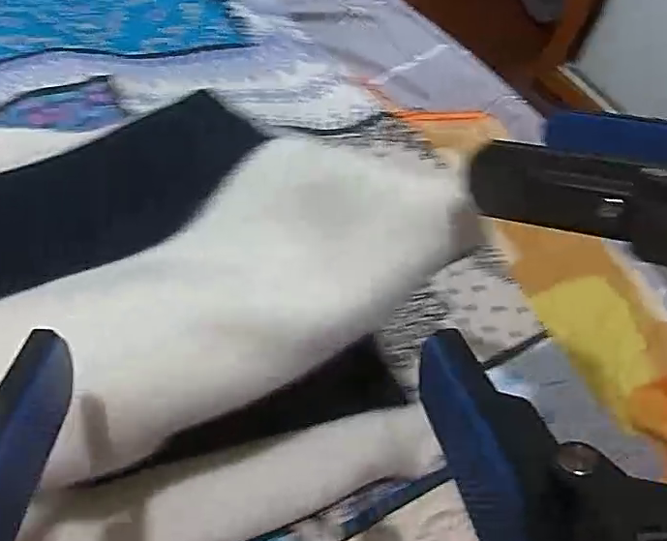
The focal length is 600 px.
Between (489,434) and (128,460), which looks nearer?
(489,434)

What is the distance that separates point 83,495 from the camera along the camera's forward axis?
19.5 centimetres

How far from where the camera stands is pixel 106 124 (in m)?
0.34

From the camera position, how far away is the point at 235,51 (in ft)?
1.54

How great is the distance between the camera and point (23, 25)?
39.0 cm

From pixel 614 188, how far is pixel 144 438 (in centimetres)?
13.6

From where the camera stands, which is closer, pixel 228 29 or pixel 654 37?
pixel 228 29

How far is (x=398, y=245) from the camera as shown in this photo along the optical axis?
0.541 feet

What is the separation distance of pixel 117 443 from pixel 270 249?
0.07 meters

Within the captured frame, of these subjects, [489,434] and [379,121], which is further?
[379,121]

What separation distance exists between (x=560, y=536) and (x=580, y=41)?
1.46 metres

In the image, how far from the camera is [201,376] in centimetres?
15.6

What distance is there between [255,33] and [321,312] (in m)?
0.39

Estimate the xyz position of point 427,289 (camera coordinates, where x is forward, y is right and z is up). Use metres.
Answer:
(0.395, 0.063, -0.014)

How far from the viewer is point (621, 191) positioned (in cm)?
12.1

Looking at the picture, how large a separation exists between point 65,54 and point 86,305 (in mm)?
294

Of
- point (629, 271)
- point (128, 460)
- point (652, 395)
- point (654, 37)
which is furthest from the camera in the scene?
point (654, 37)

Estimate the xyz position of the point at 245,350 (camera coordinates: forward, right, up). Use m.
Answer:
(0.158, -0.023, -0.022)

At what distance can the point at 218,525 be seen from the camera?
8.24 inches

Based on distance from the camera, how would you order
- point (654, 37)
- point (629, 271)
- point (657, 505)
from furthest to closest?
point (654, 37) → point (629, 271) → point (657, 505)

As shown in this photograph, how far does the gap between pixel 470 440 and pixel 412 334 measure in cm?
26.7

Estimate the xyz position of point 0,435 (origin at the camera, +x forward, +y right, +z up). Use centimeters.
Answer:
(8.1, -5.1, -2.8)

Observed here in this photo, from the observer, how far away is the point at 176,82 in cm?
41.6
